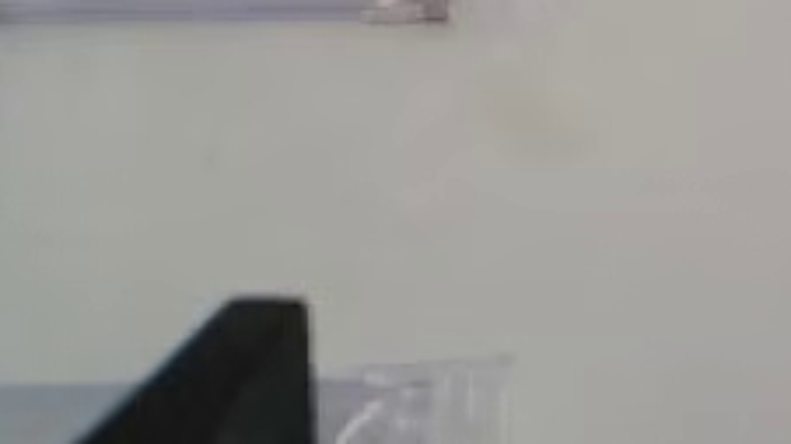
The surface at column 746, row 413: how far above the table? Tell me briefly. Its height is 0.0 inches.
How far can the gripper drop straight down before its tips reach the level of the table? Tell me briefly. The tips are 8.4 inches up.
